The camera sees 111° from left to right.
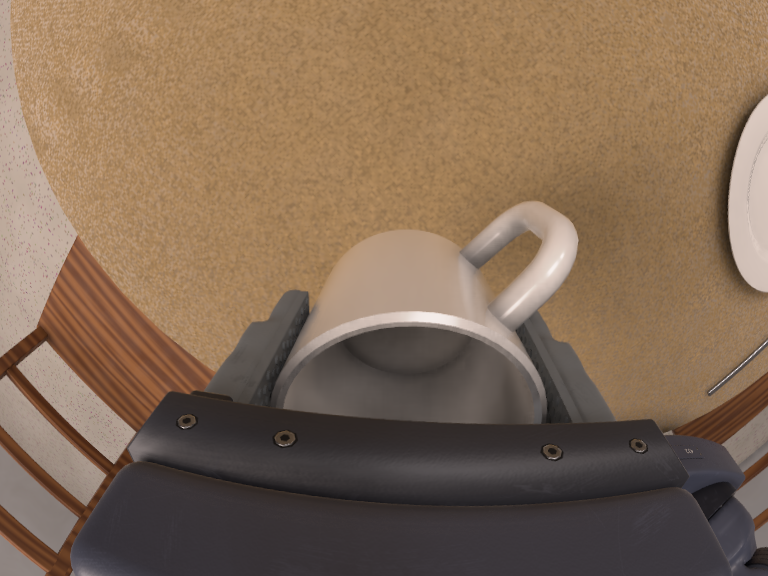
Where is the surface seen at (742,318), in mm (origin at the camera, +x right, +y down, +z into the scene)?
(480, 41, 376)

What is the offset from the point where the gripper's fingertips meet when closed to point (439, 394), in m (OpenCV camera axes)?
(0.015, 0.037, 0.017)

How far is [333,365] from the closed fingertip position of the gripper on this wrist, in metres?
0.042

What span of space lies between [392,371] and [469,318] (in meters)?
0.111

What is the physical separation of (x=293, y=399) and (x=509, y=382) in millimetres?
76

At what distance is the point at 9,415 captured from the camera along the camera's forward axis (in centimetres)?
171.6

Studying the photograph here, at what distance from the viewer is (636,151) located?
12.26 inches

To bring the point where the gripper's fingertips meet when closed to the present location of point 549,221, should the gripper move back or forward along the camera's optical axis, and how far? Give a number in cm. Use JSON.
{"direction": "back", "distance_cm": 5.2}

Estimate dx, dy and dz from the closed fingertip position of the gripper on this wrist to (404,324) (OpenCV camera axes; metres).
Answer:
(-0.006, -0.004, -0.067)

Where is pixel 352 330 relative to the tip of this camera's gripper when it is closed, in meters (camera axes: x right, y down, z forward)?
(-0.019, -0.003, -0.067)

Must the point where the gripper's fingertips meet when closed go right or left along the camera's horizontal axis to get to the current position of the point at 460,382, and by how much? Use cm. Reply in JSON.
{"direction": "right", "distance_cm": 2.4}

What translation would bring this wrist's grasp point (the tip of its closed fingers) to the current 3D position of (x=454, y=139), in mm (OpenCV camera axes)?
(50, -141, 159)

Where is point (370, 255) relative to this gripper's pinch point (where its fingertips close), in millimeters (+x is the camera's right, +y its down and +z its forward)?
(-16, -25, -18)

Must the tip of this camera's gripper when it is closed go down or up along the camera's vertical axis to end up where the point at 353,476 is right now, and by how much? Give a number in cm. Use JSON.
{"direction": "down", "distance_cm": 1.9}

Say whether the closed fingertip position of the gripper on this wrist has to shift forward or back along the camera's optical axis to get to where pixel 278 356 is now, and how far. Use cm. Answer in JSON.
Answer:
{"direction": "back", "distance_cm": 4.4}

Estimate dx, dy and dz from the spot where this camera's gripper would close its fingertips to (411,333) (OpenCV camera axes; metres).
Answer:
(0.002, 0.009, 0.028)

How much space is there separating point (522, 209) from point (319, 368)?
101mm

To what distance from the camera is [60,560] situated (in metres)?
0.464

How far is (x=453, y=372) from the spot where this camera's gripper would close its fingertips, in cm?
4.4

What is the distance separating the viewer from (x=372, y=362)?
199mm
